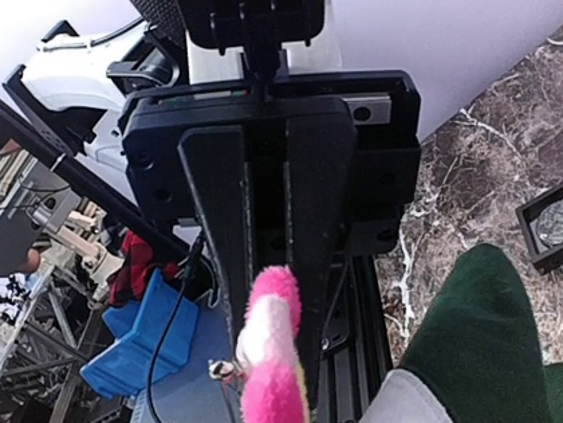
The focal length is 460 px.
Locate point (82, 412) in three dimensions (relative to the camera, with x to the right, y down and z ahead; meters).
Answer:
(-1.461, 1.497, 2.958)

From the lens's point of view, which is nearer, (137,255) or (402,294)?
(402,294)

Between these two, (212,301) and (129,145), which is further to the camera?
(212,301)

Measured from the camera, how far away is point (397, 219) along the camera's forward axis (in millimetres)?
173

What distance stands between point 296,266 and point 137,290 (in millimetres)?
696

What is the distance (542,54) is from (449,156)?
19.3cm

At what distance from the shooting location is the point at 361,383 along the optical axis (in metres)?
0.430

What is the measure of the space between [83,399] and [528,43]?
11.505ft

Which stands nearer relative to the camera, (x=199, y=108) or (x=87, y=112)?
(x=199, y=108)

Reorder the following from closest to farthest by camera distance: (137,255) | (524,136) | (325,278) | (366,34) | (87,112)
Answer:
(325,278) < (87,112) < (524,136) < (366,34) < (137,255)

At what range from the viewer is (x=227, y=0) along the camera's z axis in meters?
0.103

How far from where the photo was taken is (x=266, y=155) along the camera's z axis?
0.479 ft

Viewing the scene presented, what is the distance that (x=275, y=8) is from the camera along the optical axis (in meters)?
0.107

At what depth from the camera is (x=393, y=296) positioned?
18.84 inches

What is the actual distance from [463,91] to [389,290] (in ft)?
0.988

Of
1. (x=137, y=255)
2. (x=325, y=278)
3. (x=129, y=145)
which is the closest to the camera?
(x=325, y=278)

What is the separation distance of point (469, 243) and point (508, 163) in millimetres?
105

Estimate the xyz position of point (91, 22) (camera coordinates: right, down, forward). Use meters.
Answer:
(-0.265, -0.267, 0.571)

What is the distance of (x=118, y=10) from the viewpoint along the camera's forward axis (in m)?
0.562

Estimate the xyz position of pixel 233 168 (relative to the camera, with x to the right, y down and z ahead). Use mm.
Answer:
(-13, -12, 127)

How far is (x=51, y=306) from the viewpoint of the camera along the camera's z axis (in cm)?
345.5

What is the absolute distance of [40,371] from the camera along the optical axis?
10.091 ft

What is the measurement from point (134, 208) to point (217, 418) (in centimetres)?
37.5
